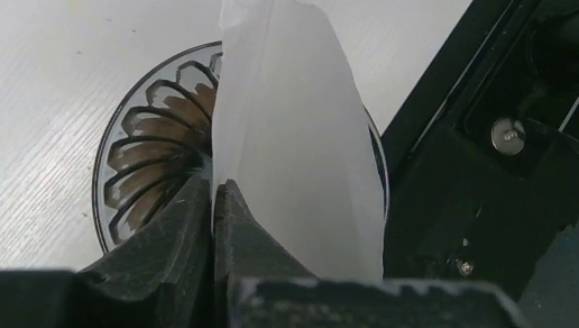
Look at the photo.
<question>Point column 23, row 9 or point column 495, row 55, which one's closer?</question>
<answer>point column 23, row 9</answer>
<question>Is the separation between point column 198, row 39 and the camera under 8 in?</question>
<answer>no</answer>
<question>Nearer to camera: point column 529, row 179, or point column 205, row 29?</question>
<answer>point column 205, row 29</answer>
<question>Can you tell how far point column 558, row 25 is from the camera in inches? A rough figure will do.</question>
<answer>15 in</answer>
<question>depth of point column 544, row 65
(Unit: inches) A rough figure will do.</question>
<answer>15 in</answer>
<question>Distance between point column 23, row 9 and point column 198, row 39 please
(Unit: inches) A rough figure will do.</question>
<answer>5 in</answer>
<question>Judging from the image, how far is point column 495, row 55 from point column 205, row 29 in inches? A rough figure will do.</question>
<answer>9 in</answer>
